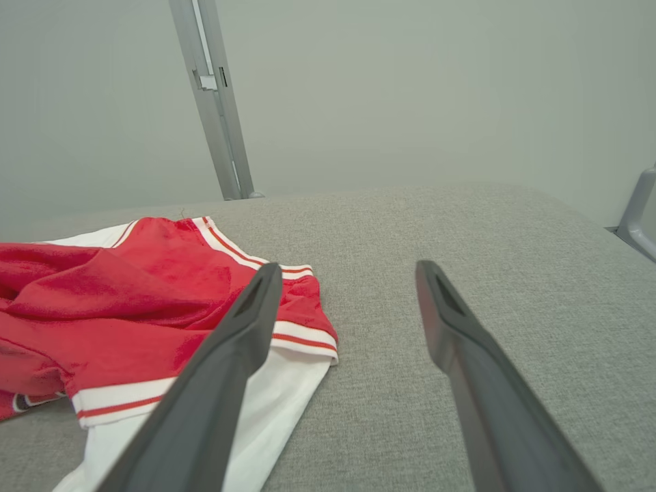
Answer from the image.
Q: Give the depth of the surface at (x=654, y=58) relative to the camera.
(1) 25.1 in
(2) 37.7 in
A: 1
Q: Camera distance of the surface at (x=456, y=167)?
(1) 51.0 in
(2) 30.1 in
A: 2
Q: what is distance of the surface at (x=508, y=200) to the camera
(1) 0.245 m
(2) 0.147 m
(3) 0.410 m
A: 3
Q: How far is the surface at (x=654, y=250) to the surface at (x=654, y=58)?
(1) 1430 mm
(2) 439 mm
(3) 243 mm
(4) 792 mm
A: 2
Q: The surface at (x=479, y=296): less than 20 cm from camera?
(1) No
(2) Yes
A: 1
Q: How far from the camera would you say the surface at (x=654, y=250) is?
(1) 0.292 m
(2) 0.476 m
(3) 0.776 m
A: 3
